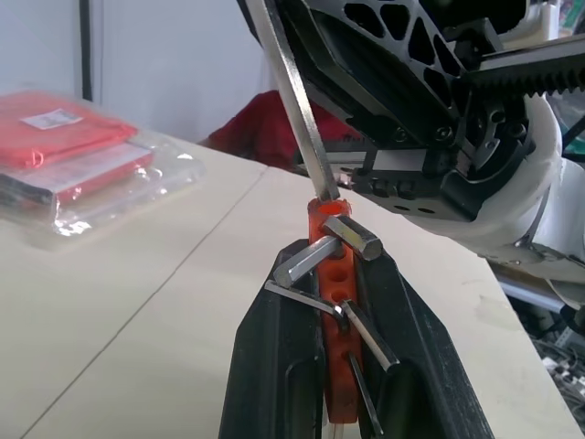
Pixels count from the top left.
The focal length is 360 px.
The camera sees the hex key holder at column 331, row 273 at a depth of 7.7 centimetres.
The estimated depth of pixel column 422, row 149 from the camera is 9.9 centimetres.
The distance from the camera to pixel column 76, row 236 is 35.5 centimetres.
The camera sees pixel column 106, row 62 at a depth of 86.4 centimetres.
